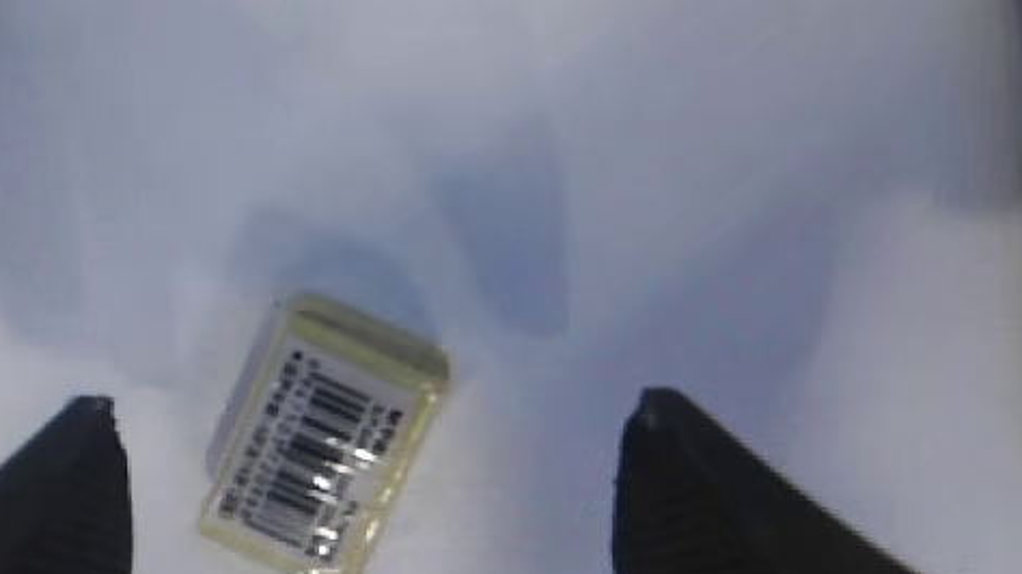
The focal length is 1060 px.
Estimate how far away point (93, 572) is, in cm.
10.5
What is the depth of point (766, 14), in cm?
13.0
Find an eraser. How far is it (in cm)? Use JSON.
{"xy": [322, 441], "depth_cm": 12.9}
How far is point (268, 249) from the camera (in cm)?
14.1
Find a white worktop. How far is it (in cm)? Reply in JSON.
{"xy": [716, 46], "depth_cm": 13.2}
